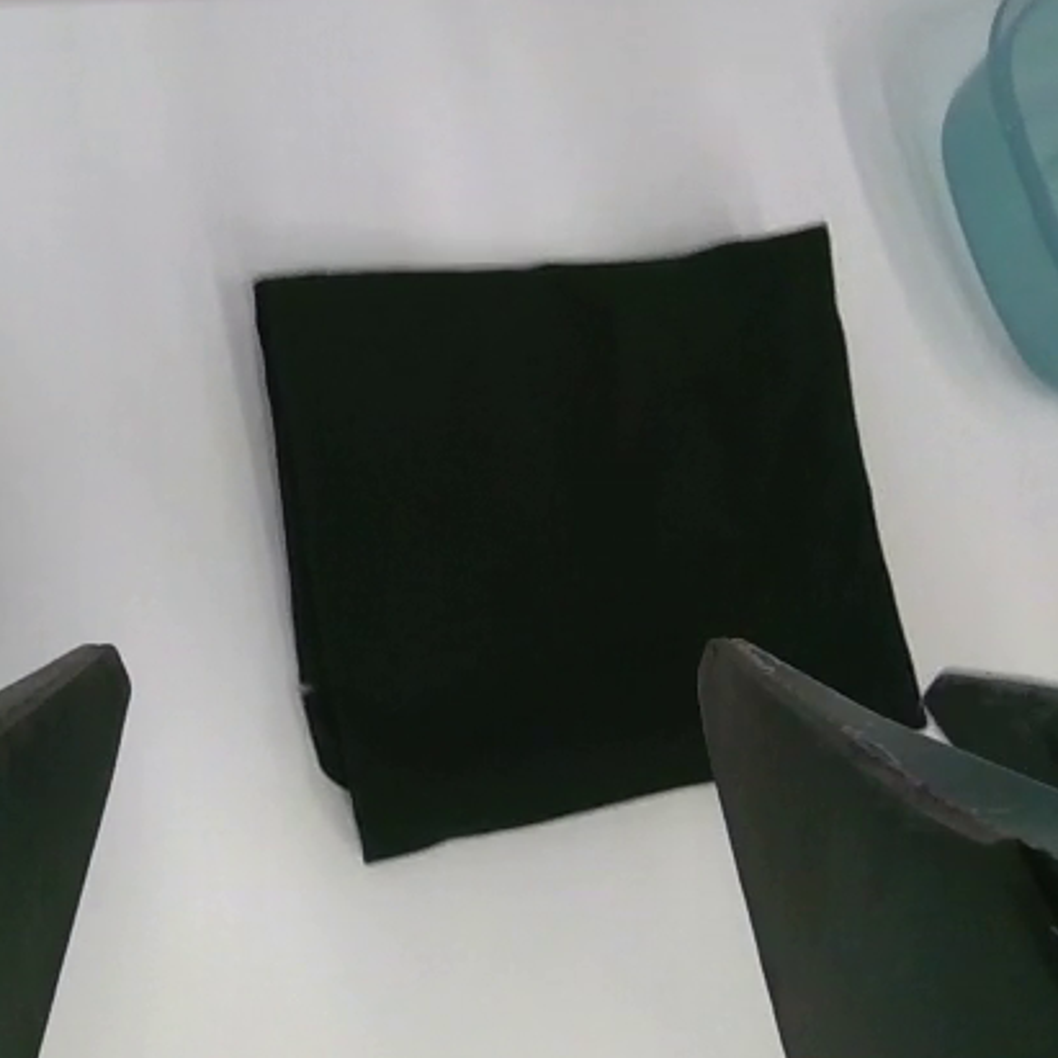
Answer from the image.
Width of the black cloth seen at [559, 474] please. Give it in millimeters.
279 millimeters

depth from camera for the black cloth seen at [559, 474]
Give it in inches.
18.1 inches

